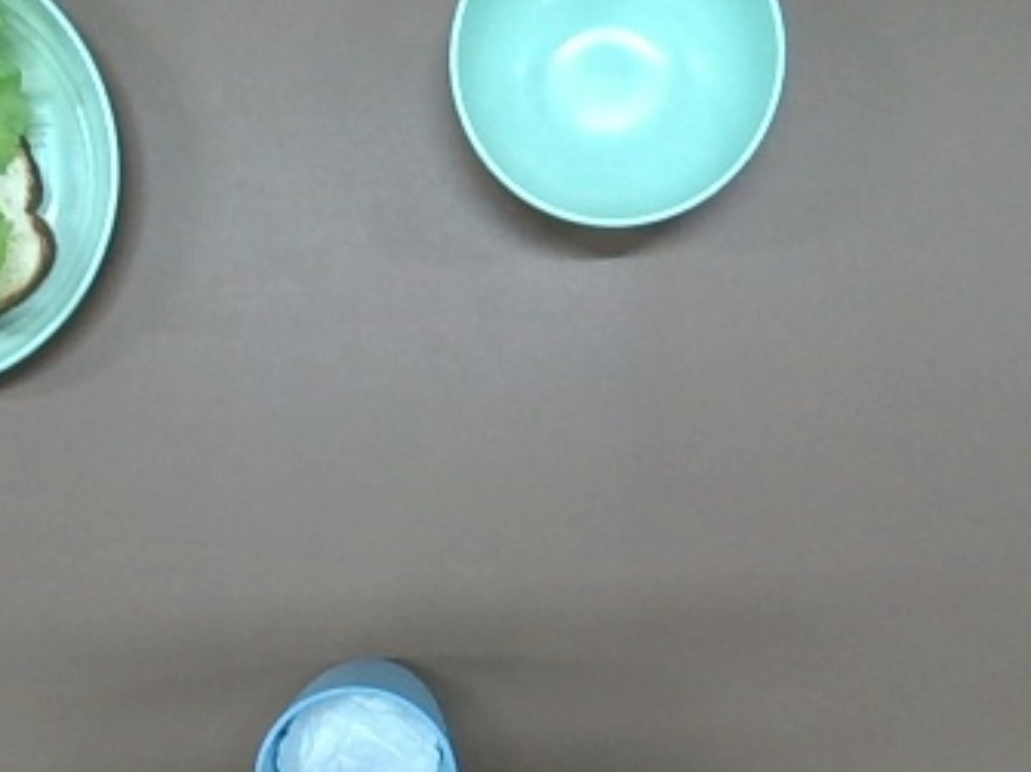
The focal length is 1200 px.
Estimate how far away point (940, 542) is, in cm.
55.3
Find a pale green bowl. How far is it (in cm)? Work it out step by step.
Location: (620, 38)
Edge pixels: (450, 55), (783, 55)
Size in pixels = 783 - 450 = 333 px
True size: about 13.5 cm
Depth = focal length * true size / size in pixels = 1200 * 13.5 / 333 = 48.6 cm
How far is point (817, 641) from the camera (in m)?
0.559
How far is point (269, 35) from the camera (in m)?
0.528
